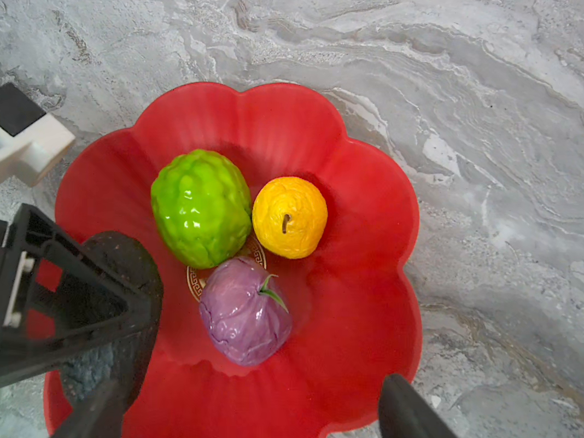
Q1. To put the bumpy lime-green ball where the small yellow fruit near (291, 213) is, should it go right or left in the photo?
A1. right

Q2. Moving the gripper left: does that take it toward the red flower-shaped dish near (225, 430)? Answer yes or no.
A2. Yes.

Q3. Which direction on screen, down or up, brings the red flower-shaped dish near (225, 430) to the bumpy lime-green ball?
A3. up

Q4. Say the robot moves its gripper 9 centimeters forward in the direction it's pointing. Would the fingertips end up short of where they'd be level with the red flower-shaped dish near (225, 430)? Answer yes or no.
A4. No.

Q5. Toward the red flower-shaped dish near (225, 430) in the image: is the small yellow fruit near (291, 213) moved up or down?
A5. down

